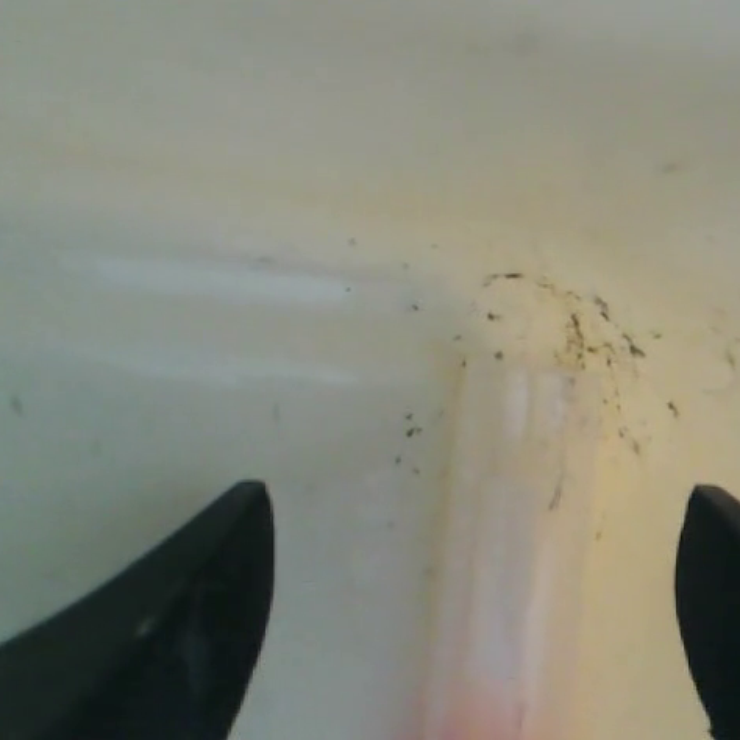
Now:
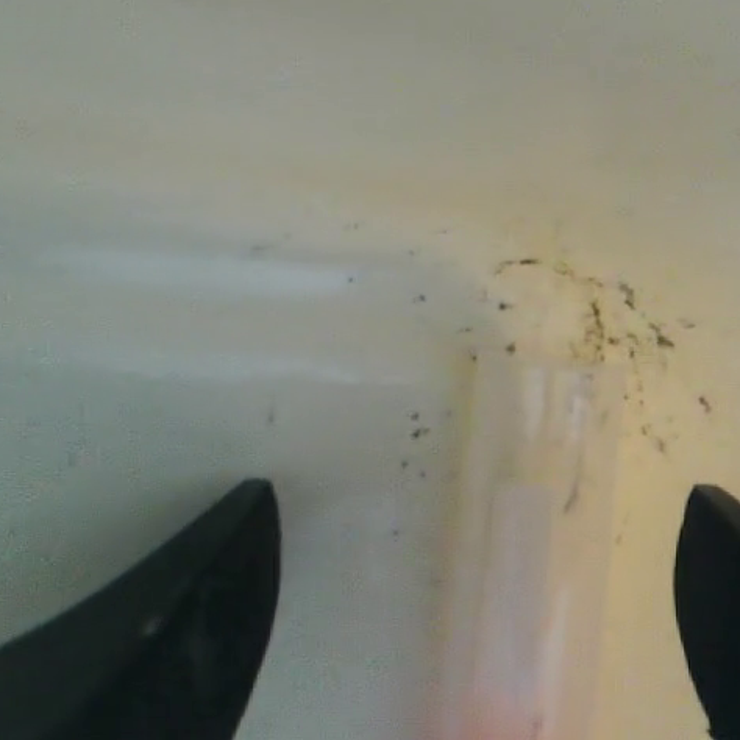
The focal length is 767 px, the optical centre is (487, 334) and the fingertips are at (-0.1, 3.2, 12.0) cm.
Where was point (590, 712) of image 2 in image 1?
[572, 700]
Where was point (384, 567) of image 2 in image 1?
[379, 558]
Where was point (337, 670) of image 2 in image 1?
[334, 657]
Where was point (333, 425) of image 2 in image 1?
[331, 423]
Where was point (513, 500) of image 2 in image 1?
[501, 497]
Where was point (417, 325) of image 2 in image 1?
[410, 332]
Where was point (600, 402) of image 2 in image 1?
[580, 406]
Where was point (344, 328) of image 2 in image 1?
[342, 334]
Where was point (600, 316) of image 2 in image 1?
[579, 326]
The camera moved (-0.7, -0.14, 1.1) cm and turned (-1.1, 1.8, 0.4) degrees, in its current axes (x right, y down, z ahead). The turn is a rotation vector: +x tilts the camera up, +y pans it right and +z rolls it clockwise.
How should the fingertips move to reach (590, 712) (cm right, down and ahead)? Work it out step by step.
Same point in image 1: (572, 700)
Lens distortion: small
With the camera's turn undone = (572, 700) rotated by (1.1, -1.8, -0.4) degrees = (550, 681)
Shift in x = 550 - 590 = -40 px
Pixels from centre = 550 - 487 = 63 px
Depth = (focal length × move right - pixels from centre × move ahead) / shift = (767 × (-0.7) - 63 × 1.1) / (-40) = (-536.9 - 69.3) / (-40) = -606.2 / (-40) = 15.2 cm
Right of the camera = (x - centre x) × depth / focal length = (590 - 487) × 15.2 / 767 = 2.0 cm
Down from the camera = (y - centre y) × depth / focal length = (712 - 334) × 15.2 / 767 = 7.5 cm
From the fingertips = (right, down, depth) - fingertips = (2.0, 7.5, 15.2) - (-0.1, 3.2, 12.0) = (2.1, 4.3, 3.2) cm
Between the fingers? no
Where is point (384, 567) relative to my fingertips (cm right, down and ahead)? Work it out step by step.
Same point in image 1: (379, 558)
Lens distortion: small
With the camera's turn undone = (379, 558) rotated by (1.1, -1.8, -0.4) degrees = (356, 544)
Shift in x = 356 - 384 = -28 px
Pixels from centre = 356 - 487 = -131 px
Depth = (focal length × move right - pixels from centre × move ahead) / shift = (767 × (-0.7) - (-131) × 1.1) / (-28) = (-536.9 - (-144.1)) / (-28) = -392.8 / (-28) = 14.0 cm
Right of the camera = (x - centre x) × depth / focal length = (384 - 487) × 14.0 / 767 = -1.9 cm
Down from the camera = (y - centre y) × depth / focal length = (567 - 334) × 14.0 / 767 = 4.3 cm
From the fingertips = (right, down, depth) - fingertips = (-1.9, 4.3, 14.0) - (-0.1, 3.2, 12.0) = (-1.8, 1.1, 2.0) cm
Between the fingers? no
